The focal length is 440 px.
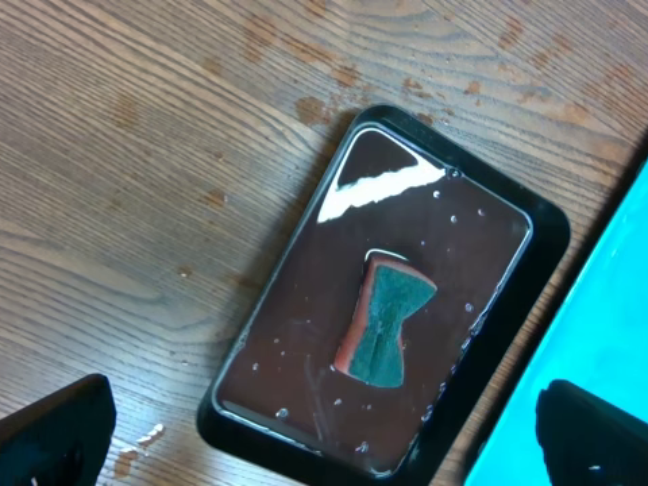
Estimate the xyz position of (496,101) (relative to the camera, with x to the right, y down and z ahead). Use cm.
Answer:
(13.6, -11.1, 34.4)

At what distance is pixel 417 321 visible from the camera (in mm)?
356

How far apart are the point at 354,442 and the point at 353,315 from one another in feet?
0.36

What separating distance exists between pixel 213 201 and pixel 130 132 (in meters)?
0.07

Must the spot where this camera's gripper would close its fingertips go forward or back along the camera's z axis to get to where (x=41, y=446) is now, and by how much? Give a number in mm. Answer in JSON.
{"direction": "back", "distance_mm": 23}

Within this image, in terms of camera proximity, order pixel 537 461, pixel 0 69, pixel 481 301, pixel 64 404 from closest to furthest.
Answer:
pixel 64 404 < pixel 0 69 < pixel 481 301 < pixel 537 461

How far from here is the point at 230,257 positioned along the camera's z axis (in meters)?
0.33

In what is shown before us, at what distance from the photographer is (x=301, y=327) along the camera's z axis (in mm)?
344

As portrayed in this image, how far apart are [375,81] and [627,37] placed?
213mm

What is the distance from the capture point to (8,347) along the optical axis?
32.0cm

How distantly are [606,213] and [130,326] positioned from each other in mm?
399

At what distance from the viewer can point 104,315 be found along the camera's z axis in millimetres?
326

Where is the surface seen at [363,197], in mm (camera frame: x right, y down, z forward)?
(30, -35, 337)

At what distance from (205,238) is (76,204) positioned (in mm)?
93

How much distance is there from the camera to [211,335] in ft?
1.11

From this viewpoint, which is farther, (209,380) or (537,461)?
(537,461)

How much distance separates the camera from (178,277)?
330mm

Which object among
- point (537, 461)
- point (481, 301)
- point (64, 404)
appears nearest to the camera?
point (64, 404)

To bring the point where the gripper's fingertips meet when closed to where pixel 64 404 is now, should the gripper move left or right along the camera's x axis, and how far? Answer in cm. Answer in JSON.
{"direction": "left", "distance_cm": 4.6}

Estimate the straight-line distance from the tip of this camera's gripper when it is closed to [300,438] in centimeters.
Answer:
29.0

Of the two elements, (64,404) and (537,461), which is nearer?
(64,404)

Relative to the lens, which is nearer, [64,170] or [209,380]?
[64,170]

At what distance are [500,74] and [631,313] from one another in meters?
0.24

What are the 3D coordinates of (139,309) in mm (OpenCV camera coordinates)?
(-138, 50, 329)

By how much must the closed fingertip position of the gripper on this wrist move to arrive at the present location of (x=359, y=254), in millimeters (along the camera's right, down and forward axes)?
(28, -25, 247)

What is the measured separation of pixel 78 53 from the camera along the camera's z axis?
0.30 m

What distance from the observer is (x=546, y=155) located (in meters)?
0.36
